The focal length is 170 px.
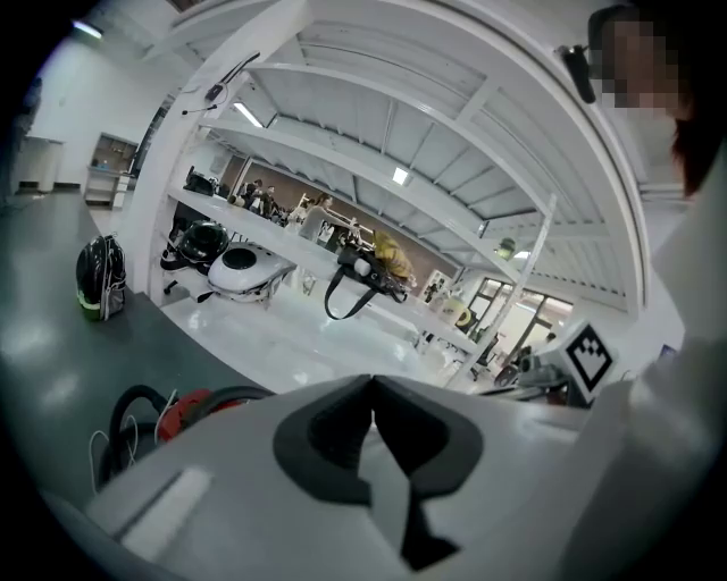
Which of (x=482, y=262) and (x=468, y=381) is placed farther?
(x=468, y=381)

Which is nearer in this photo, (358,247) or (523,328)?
(358,247)

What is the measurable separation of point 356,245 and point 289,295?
682 mm

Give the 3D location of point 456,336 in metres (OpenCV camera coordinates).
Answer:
(0.439, 0.232, 0.779)

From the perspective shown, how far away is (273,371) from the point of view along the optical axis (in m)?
1.02

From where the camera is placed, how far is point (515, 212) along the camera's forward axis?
2.842ft

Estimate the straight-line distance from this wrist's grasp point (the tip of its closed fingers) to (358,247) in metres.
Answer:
0.74

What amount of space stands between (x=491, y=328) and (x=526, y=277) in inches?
13.41

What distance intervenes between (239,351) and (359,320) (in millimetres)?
944

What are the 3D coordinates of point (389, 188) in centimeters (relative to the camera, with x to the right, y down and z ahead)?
(8.5, -40.7, 62.3)

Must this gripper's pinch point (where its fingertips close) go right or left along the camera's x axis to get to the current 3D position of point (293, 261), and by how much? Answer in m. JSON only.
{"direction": "left", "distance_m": 0.318}

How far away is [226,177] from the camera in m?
3.77

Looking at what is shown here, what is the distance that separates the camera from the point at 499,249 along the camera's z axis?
0.80 m

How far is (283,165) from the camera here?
3.552ft

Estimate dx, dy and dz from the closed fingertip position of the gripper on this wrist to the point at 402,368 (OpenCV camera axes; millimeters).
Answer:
(211, 443, 900)

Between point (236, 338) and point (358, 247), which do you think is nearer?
point (358, 247)

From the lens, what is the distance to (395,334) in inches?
58.29

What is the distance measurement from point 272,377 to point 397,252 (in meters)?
1.09

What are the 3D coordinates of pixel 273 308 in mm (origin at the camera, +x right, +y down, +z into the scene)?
(-560, 108, 929)

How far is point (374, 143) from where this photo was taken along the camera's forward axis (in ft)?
3.43

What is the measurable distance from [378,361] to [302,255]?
28.39 inches

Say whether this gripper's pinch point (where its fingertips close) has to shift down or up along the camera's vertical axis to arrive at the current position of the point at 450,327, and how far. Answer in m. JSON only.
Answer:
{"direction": "down", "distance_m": 0.151}

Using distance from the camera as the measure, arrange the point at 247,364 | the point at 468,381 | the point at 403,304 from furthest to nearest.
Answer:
1. the point at 468,381
2. the point at 247,364
3. the point at 403,304

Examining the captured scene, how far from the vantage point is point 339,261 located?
0.81 m

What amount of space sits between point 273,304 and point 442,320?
1.03 meters

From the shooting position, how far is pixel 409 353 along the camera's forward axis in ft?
4.10

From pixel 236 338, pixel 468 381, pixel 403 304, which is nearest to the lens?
pixel 403 304
